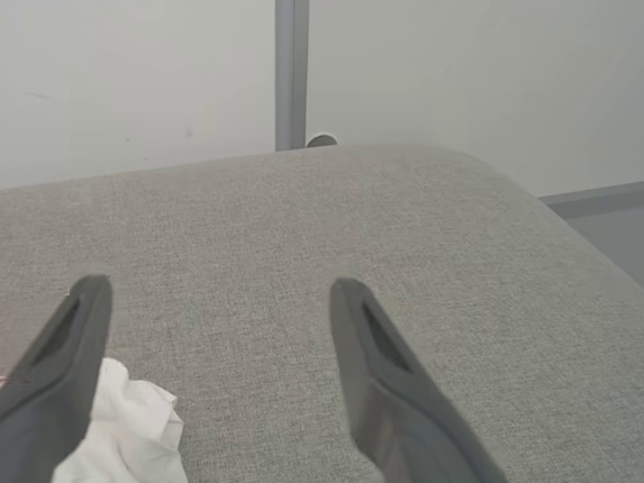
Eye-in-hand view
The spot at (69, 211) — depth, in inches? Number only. 14.4
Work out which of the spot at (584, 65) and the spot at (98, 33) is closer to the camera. spot at (98, 33)
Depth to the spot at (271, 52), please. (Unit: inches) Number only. 23.0
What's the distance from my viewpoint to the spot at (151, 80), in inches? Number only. 21.6
